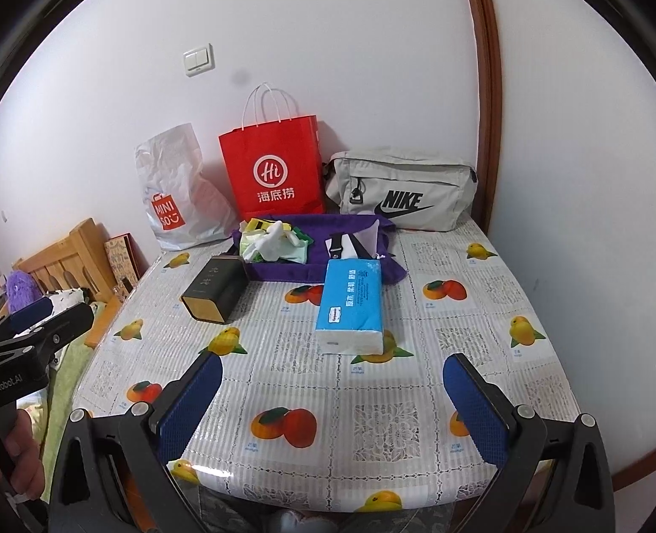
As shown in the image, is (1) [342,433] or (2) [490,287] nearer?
(1) [342,433]

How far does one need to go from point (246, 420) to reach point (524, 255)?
0.727m

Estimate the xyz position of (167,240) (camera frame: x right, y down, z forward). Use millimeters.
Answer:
(-459, -78, 642)

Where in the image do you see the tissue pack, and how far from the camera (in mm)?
[353, 302], 354 mm

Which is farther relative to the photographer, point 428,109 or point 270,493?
point 428,109

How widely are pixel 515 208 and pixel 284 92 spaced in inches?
27.61

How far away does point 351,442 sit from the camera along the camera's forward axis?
0.250 metres

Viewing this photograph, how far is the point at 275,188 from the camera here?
2.051 feet

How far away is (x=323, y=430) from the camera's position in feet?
0.874

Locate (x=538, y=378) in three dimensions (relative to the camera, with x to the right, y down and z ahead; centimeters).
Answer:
(30.6, 15.9, 25.8)

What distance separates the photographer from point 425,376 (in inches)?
12.11

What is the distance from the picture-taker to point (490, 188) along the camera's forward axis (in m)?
0.670

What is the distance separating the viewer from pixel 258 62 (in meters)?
0.521

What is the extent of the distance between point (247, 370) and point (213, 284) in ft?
0.530

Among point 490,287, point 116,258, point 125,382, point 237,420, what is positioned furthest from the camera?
point 116,258

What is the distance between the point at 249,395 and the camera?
0.312 metres

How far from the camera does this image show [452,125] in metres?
0.616

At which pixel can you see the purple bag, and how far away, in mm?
(294, 270), 482 mm

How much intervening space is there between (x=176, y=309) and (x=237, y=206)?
32.3cm
